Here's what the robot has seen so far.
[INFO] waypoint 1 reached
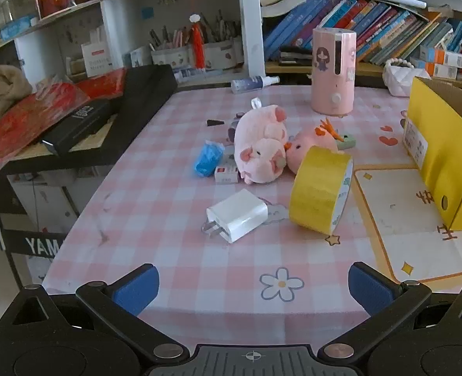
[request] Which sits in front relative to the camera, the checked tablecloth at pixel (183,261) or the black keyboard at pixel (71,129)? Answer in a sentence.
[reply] It looks like the checked tablecloth is nearer.
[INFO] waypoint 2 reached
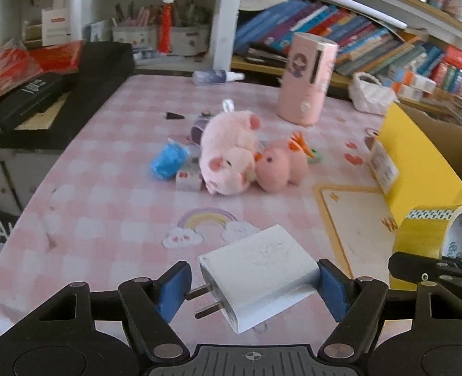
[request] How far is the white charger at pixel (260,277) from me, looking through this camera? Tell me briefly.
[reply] Around 12.5 cm.
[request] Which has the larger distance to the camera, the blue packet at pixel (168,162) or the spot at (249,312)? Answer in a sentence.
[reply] The blue packet at pixel (168,162), it's more distant.
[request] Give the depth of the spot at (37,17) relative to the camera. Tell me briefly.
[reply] Roughly 73.6 cm from the viewpoint.
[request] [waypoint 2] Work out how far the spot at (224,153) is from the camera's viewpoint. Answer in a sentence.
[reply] That's 32.4 cm.
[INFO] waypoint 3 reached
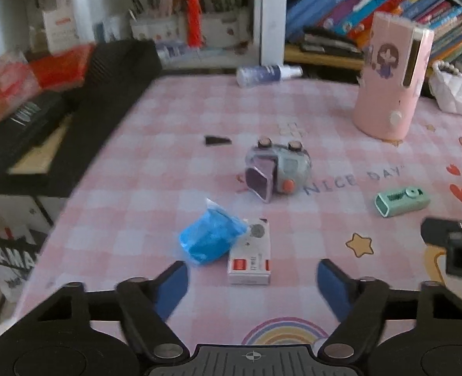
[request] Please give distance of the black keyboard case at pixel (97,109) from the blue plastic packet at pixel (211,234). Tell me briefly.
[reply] Around 27.2 cm.
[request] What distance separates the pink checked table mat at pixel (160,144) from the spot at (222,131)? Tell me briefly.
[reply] Around 8.0 cm, point to point.
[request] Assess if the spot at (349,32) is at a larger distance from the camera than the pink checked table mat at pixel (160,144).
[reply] Yes
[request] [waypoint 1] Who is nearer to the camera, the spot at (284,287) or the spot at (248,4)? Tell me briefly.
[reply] The spot at (284,287).
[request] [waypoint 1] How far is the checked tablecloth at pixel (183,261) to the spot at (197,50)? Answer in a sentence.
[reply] They're about 55.1 cm apart.
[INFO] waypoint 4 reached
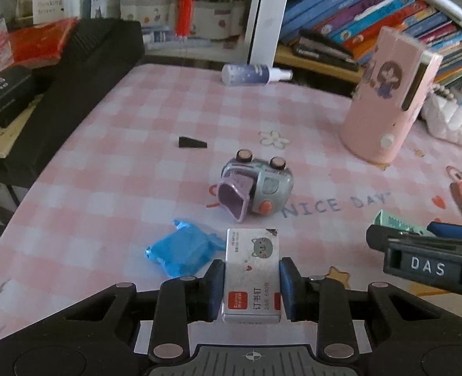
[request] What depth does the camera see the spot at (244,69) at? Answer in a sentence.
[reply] That's 42.2 cm.
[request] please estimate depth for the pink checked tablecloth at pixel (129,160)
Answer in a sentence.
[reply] It's roughly 28.8 cm from the lens.
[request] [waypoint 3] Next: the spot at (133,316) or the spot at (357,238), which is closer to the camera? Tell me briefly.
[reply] The spot at (133,316), by the look of it.
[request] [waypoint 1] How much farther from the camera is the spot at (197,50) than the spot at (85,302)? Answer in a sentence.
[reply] The spot at (197,50) is 57.9 cm farther back.
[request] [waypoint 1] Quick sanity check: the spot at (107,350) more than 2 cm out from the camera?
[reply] Yes
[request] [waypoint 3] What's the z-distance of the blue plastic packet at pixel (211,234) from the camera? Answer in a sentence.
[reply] I'd estimate 21.5 cm.
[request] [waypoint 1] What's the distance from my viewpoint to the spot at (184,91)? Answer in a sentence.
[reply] The camera is 73.4 cm from the spot at (184,91).
